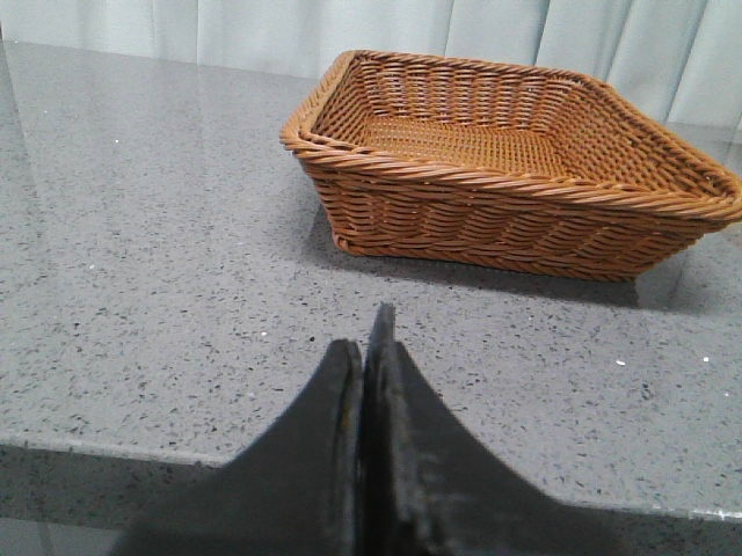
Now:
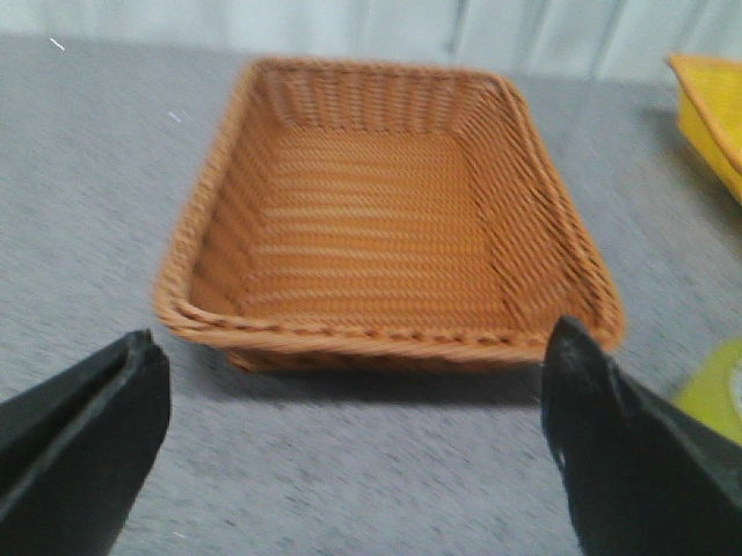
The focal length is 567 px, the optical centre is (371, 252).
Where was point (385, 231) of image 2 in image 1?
hidden
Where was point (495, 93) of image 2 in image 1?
[580, 87]
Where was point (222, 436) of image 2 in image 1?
[332, 291]
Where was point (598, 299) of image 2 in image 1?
[729, 185]
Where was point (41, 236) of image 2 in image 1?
[153, 157]
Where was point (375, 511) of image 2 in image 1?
[500, 360]
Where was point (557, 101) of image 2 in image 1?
hidden
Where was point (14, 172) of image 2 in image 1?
[129, 120]
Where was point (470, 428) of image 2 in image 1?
[592, 316]
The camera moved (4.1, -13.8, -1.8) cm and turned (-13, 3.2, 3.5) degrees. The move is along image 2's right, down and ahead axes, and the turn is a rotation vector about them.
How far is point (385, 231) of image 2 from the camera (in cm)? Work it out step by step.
Same point in image 1: hidden, so can't triangulate
Estimated depth ≈ 42.4 cm
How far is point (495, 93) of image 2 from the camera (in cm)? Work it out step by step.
Same point in image 1: (580, 87)
Lens distortion: small
Corrected for the turn = (580, 87) rotated by (13, -3.2, -3.5) degrees = (548, -73)
Disparity in y = -73 - 93 = -166 px
Pixels from centre = -73 - 252 = -325 px
Depth = (focal length * move down - pixels from centre * move ahead) / disparity = (567 * (-13.8) - (-325) * (-1.8)) / (-166) = (-7824.6 - 585) / (-166) = -8409.6 / (-166) = 50.7 cm
